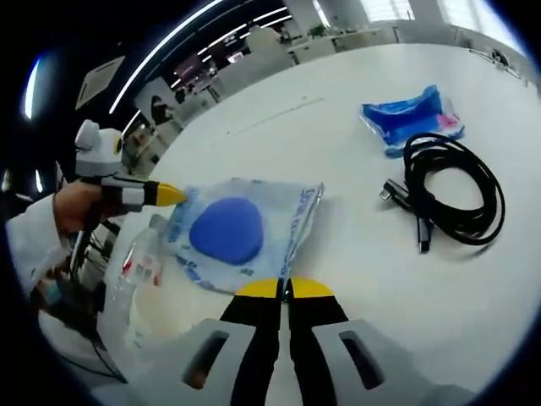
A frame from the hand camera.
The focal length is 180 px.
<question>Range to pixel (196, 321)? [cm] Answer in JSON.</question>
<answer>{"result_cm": 13.6}</answer>
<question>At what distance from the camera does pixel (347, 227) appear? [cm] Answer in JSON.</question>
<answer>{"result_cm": 13.8}</answer>
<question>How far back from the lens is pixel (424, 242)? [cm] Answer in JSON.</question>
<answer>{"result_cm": 9.4}</answer>
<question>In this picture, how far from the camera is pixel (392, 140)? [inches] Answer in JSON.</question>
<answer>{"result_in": 6.3}</answer>
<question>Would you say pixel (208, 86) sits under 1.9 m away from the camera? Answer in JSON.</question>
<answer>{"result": false}</answer>
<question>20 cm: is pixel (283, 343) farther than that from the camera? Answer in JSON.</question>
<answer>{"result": false}</answer>
